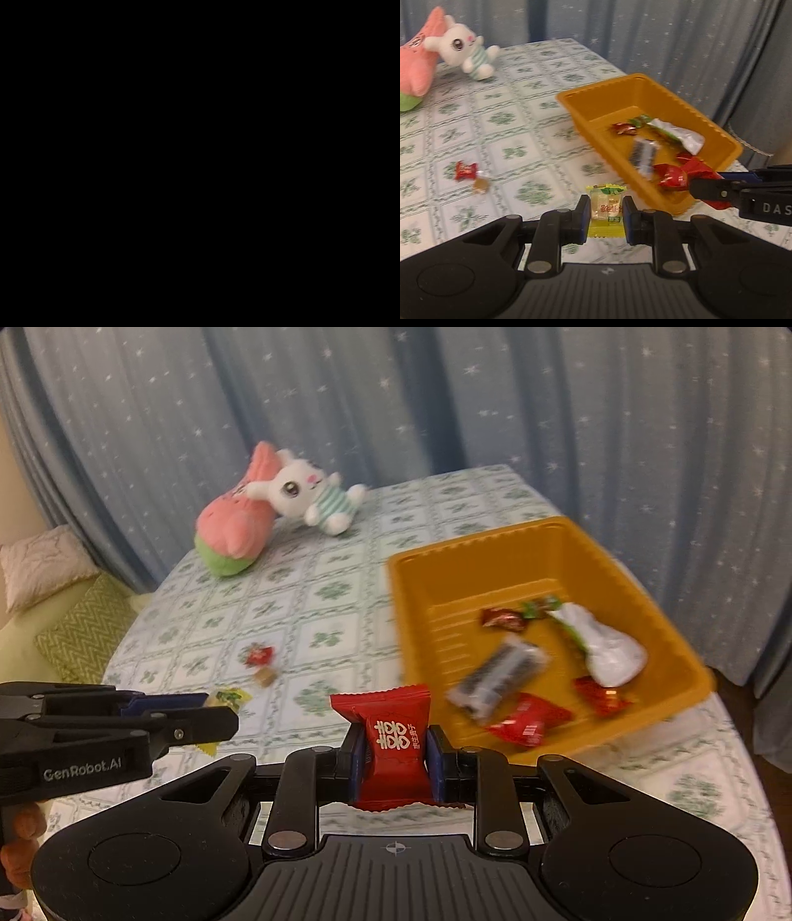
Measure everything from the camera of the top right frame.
What's the distance from my viewpoint to the brown candy at (480, 186)?
around 30.2 centimeters
Now find how far the yellow snack packet at (604, 208) is from the small red candy at (466, 170).
around 25.8 centimeters
Can you estimate how far the white rabbit plush at (464, 50) is from the brown candy at (480, 186)?
around 32.7 centimeters
